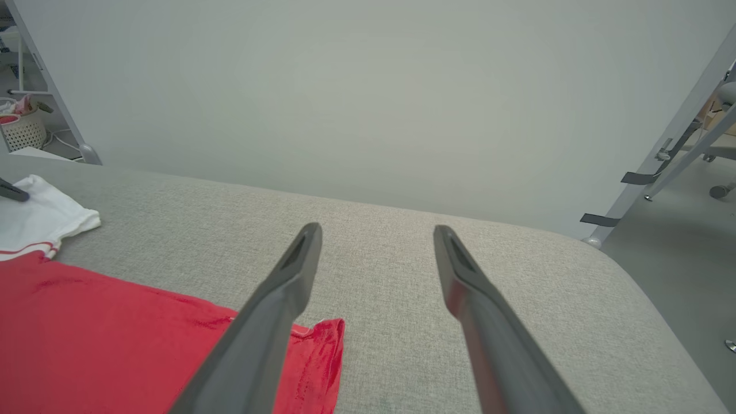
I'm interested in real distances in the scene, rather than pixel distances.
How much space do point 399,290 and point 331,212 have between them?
142mm

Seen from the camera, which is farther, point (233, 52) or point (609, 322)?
point (233, 52)

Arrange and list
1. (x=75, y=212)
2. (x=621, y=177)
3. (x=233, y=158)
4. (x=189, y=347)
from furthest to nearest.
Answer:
(x=233, y=158) → (x=621, y=177) → (x=75, y=212) → (x=189, y=347)

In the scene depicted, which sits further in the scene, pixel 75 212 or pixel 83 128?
pixel 83 128

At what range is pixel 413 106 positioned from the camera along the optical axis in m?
0.46

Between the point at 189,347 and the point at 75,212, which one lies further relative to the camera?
the point at 75,212

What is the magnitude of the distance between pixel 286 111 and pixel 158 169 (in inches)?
16.04

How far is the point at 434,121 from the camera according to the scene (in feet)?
1.54

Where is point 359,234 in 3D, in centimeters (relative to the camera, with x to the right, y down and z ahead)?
(-0.7, 3.2, 32.0)

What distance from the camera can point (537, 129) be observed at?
441 millimetres

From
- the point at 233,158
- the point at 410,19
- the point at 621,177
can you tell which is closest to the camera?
the point at 410,19

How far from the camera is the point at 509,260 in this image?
310 millimetres

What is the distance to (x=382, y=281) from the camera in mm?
264

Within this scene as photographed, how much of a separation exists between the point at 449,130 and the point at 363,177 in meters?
0.18

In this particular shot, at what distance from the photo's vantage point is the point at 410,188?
1.822 ft

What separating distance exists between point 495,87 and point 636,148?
243 millimetres

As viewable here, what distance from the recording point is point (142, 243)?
0.27 meters

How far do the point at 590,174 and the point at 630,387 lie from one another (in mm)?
365

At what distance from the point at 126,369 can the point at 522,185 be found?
0.56m

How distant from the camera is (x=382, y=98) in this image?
18.34 inches

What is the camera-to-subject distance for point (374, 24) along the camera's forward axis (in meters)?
0.41

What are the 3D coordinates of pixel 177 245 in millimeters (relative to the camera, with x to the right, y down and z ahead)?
(-186, 38, 276)

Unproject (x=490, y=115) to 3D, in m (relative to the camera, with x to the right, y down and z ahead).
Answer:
(0.196, -0.144, 0.444)
